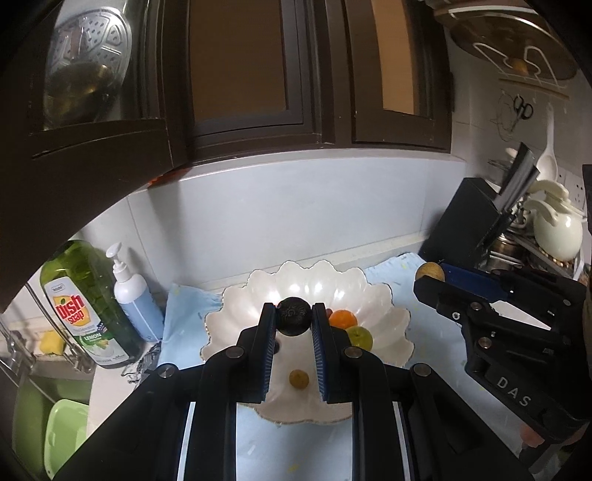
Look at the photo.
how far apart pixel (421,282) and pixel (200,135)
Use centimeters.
45.0 centimeters

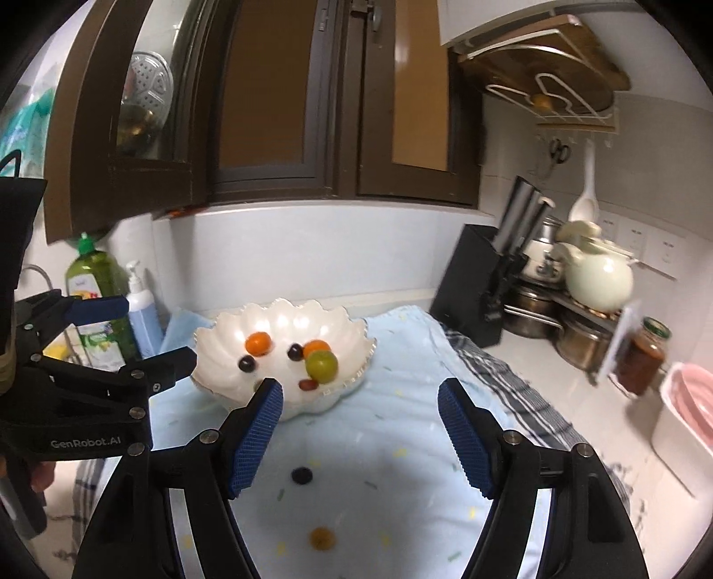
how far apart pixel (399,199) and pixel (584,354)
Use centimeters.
53.0 centimeters

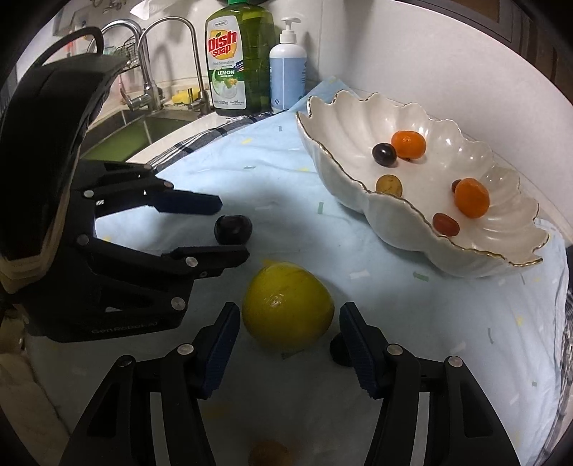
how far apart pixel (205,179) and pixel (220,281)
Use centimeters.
12.1 centimeters

